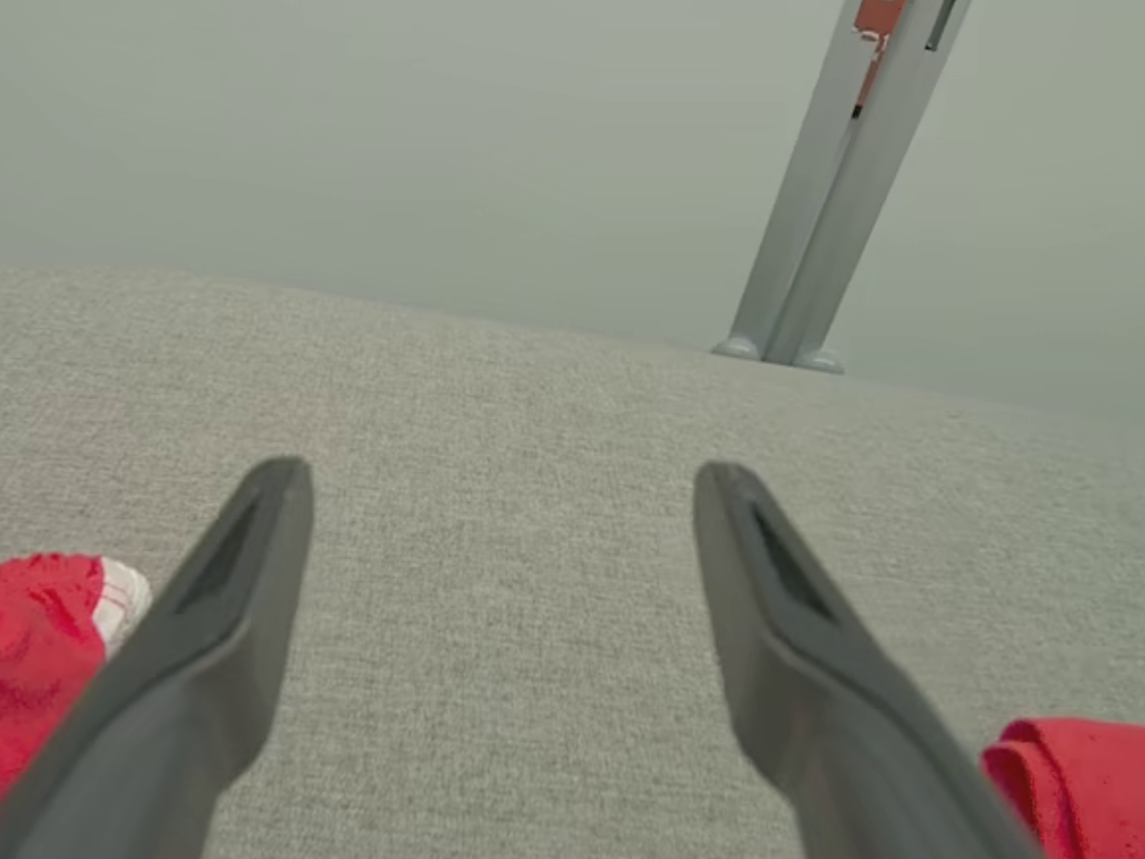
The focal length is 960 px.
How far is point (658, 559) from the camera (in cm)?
28.1
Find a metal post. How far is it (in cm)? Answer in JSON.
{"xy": [903, 62], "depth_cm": 62.9}
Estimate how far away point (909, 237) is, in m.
0.693
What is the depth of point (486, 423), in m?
0.330
